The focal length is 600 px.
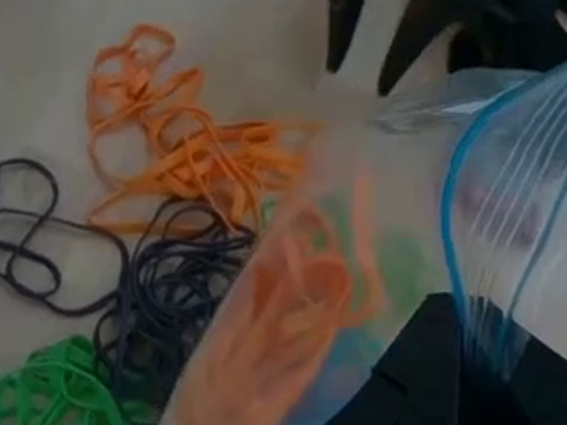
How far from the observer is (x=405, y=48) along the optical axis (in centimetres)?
35.9

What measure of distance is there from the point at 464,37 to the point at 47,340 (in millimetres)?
384

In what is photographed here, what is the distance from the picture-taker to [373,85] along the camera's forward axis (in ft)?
1.442

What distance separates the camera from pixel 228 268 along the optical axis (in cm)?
34.1

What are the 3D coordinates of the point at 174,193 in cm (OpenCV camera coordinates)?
(-5.8, -1.1, 34.9)

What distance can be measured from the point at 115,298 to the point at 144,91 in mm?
121

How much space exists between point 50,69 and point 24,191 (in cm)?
7.2

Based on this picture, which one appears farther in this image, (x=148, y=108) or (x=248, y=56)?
(x=248, y=56)

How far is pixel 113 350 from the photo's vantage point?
0.306m

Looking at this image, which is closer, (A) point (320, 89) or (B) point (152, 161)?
(B) point (152, 161)

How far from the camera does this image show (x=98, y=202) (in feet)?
1.095

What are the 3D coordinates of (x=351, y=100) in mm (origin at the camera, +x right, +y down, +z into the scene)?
(50, -79, 426)

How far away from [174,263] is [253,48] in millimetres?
158

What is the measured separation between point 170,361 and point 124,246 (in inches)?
2.54

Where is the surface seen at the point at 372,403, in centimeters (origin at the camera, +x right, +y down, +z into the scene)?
(1.0, 2.1, 6.5)

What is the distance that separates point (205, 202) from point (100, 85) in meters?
0.086

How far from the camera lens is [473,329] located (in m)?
0.083

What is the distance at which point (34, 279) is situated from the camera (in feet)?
1.014

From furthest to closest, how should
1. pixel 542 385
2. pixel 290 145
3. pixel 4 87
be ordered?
pixel 290 145 > pixel 4 87 > pixel 542 385

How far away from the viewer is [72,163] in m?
0.337

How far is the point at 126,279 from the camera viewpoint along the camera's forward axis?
32.3cm

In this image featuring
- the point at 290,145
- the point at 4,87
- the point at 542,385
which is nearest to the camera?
the point at 542,385

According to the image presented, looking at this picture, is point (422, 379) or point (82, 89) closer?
point (422, 379)
